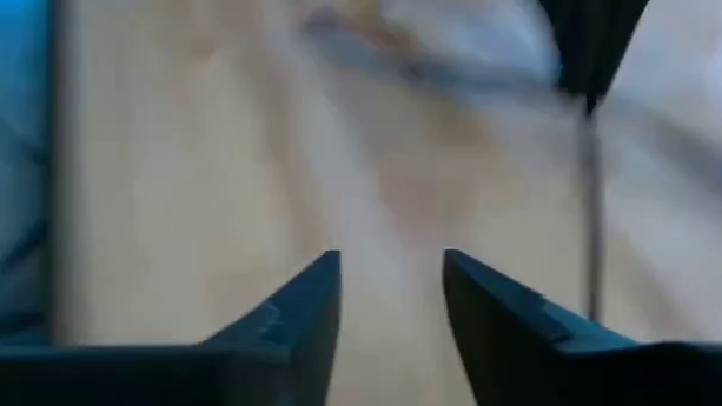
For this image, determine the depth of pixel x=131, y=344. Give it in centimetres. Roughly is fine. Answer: 16 centimetres
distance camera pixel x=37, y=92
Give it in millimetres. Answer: 238 millimetres
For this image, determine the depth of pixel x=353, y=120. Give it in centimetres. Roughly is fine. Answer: 22 centimetres
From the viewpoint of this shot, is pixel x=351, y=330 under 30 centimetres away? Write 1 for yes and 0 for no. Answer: 1
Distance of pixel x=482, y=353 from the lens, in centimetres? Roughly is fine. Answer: 8 centimetres
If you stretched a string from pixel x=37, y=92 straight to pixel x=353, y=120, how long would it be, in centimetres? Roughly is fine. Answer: 20 centimetres
